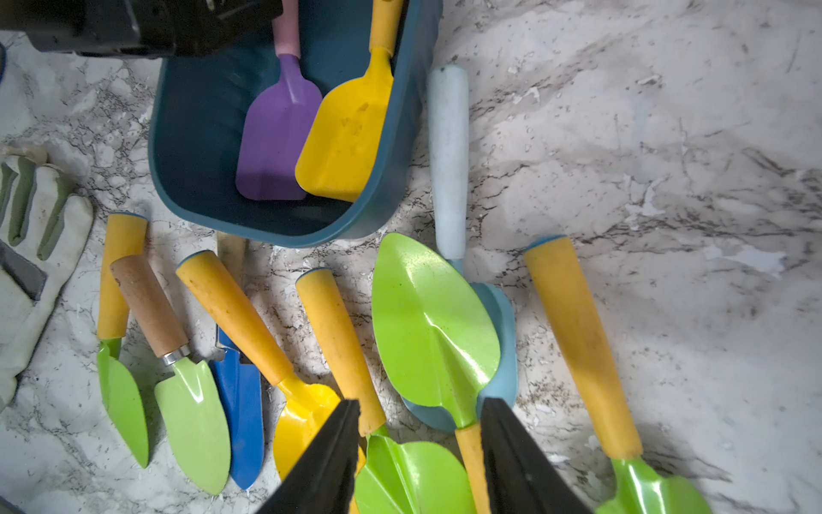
distance left right from fingers to the yellow scoop at (338, 156)? Measure in mm. Tell me briefly. Approximately 53 millimetres left.
To point my fingers straight at the yellow scoop at (338, 156), up or down in my image? Tell me briefly. Up, in the image.
The gripper should point straight at the purple shovel at (284, 109). How far must it move in each in-plane direction? Measure in mm. Tell me briefly. 102 millimetres left and 82 millimetres up, roughly.
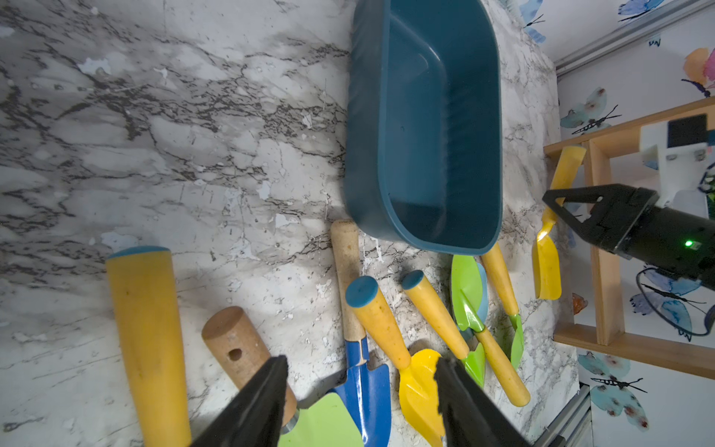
distance left right from fingers to the yellow shovel at (545, 255)? Measure in mm. Tell me briefly. Approximately 264 millimetres right.
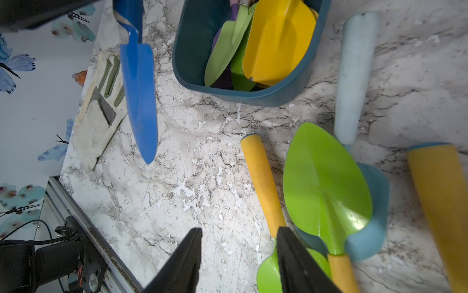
distance left right from fingers to the matte yellow handle at (251, 142)? Measure in mm. Tell me briefly. Approximately 17 millimetres right.
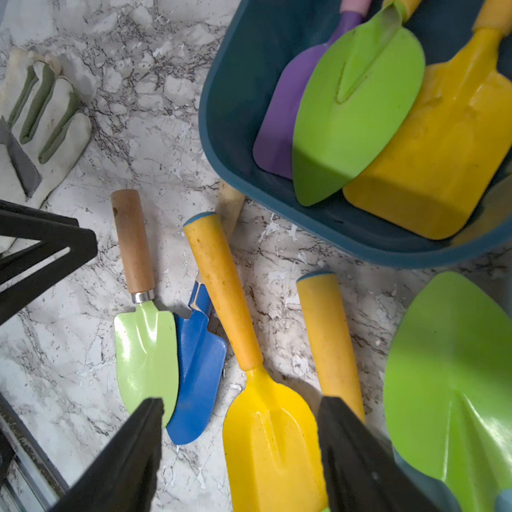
distance left right from fingers to the purple blade at (272, 144)? Measure in mm. Tell me briefly. Approximately 26 millimetres right.
